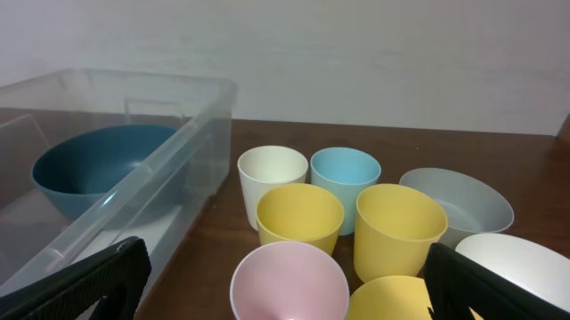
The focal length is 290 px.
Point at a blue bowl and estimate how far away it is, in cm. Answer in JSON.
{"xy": [84, 165], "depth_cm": 36.2}
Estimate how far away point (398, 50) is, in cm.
52.6
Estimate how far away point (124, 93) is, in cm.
41.7
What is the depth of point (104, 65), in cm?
57.5
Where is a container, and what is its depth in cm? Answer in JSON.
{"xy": [69, 102], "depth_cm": 41.9}
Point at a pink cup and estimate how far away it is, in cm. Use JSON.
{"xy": [289, 284], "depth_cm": 23.0}
